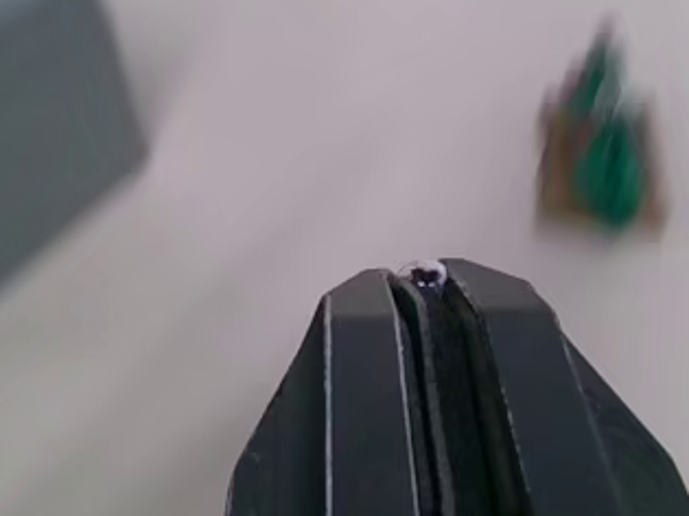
distance camera the spot at pixel [68, 180]
[centimeters] A rough figure will do.
19 cm
Is the spot at pixel [386, 361] nearer to the point the photo was taken from than the spot at pixel [687, 204]?
yes
Is the spot at pixel [250, 510] more in the foreground than the spot at pixel [565, 250]?
yes
Measure how far the spot at pixel [68, 180] and the spot at pixel [250, 510] are from each other. [centimeters] A rough figure will do.
14 cm
Compared with the spot at pixel [615, 436], is the spot at pixel [33, 206] closer to the camera?
no
